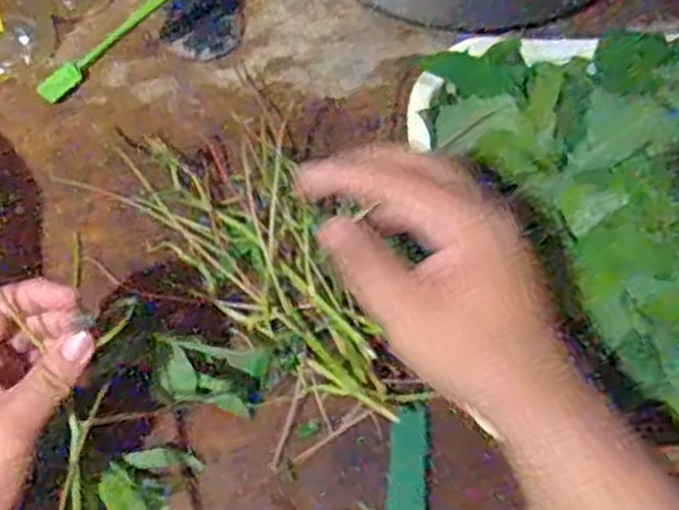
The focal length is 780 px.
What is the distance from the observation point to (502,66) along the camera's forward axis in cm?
57.5

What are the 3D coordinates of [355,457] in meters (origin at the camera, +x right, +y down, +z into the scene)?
(0.006, 0.132, 0.531)

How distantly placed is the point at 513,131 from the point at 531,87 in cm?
4.3

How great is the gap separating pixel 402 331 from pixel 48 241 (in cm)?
30.2

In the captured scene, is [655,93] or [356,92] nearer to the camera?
[655,93]

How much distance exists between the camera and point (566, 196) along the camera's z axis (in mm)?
512

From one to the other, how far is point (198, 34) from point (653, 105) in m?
0.333

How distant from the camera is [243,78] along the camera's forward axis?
64.2 cm

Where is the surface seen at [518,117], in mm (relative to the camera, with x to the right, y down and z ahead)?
(108, -89, 559)

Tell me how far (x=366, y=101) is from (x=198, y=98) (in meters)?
0.133

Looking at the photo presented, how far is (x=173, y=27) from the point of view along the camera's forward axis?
2.125 feet

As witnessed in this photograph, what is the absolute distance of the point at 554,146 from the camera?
53.3 cm

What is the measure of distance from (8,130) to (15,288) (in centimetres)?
25.3

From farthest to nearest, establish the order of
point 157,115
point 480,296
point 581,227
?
point 157,115
point 581,227
point 480,296

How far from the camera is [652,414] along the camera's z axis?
0.499 metres

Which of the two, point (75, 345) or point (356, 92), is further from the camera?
point (356, 92)

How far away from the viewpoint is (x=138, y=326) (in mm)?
528

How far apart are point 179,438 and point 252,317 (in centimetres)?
9.7

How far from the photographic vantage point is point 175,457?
1.672 feet

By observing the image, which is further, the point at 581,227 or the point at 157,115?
the point at 157,115

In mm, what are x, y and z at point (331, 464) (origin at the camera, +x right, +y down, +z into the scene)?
(-9, 138, 531)

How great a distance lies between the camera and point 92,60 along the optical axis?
62.9 centimetres

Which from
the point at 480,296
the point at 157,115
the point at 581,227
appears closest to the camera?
the point at 480,296
